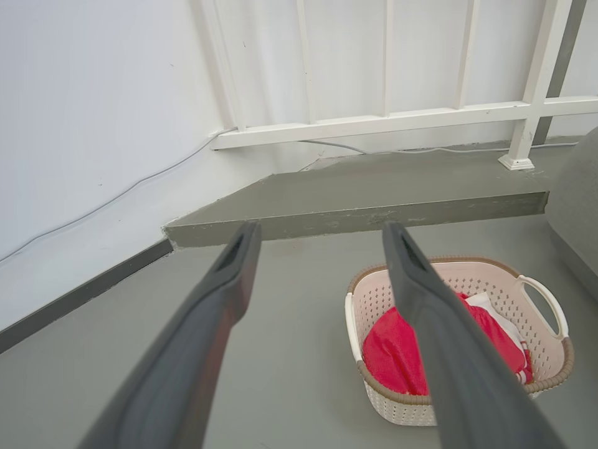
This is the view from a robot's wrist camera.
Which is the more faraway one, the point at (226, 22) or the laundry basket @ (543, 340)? the point at (226, 22)
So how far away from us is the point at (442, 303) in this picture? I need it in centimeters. 7.5 centimeters
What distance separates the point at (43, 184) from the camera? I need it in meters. 0.609 meters
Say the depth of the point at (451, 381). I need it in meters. 0.064 meters
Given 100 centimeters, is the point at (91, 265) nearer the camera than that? yes
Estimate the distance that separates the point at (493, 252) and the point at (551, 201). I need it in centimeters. 16.4 centimeters
